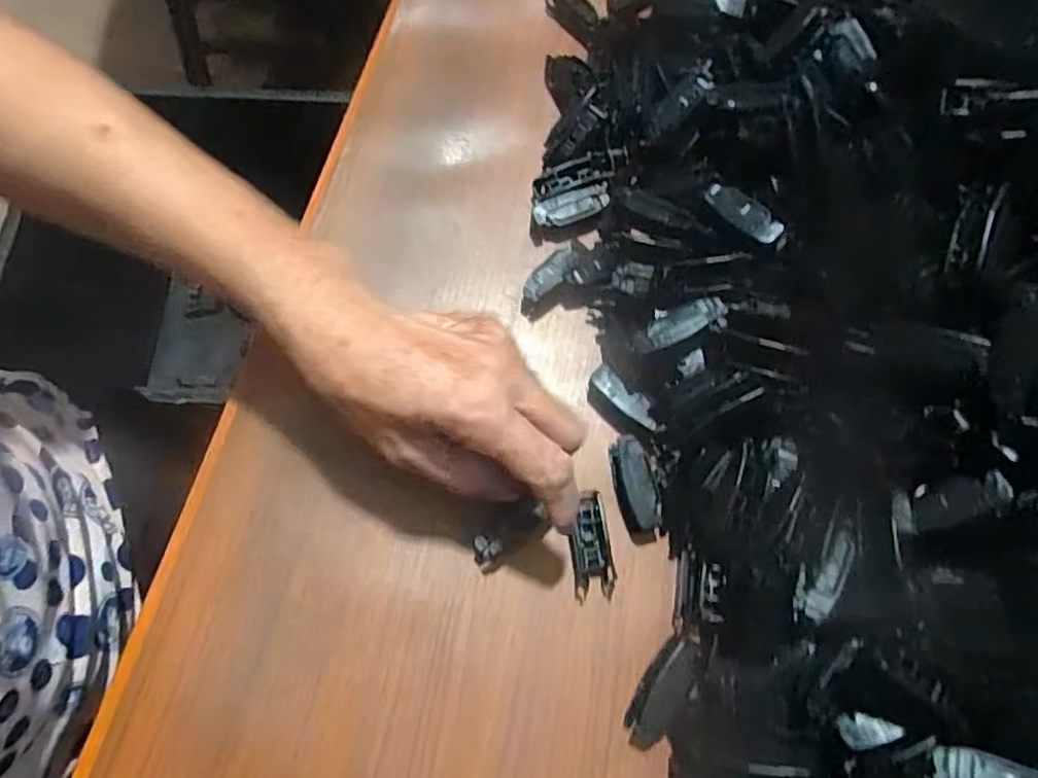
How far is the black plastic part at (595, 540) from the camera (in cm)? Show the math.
Edge pixels: (592, 490), (606, 597)
True span: about 5.5 cm
Span in the image = sqrt((606 - 592)^2 + (597 - 490)^2) = 108 px
Focal length: about 620 px
Depth = focal length * true span / span in the image = 620 * 5.5 / 108 = 31.6 cm
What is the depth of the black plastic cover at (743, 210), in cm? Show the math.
Edge pixels: (705, 189), (781, 236)
True span: about 4.8 cm
Span in the image = sqrt((781 - 705)^2 + (236 - 189)^2) = 89 px
Depth = focal length * true span / span in the image = 620 * 4.8 / 89 = 33.4 cm
